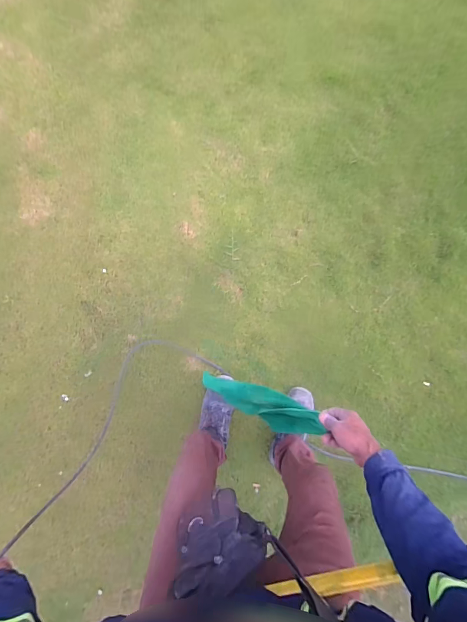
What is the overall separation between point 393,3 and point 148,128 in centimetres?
91.9

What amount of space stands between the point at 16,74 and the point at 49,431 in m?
1.303

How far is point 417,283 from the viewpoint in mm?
1181

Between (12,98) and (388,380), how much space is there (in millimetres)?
1670

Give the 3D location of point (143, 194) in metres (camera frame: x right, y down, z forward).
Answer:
(-0.319, -0.417, 1.232)

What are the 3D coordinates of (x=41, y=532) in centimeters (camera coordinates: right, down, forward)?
(-71.5, 82.5, 128.7)

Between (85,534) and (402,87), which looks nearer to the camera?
(402,87)

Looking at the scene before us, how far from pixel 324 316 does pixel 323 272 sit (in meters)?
0.155

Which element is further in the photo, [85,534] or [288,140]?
[85,534]

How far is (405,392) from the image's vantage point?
121.2 cm

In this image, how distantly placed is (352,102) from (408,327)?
785mm

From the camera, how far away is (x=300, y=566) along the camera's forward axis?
25.17 inches

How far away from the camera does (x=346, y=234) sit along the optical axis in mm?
1191

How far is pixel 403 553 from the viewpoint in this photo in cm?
48.7

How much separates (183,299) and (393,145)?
2.894 feet

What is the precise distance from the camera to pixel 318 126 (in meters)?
1.169

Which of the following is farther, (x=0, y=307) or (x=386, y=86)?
(x=0, y=307)

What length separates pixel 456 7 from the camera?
3.915 ft

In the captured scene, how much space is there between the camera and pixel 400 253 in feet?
3.858

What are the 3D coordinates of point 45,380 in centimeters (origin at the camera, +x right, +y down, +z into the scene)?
(-70.0, 25.9, 128.6)

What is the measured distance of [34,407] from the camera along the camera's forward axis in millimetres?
1292
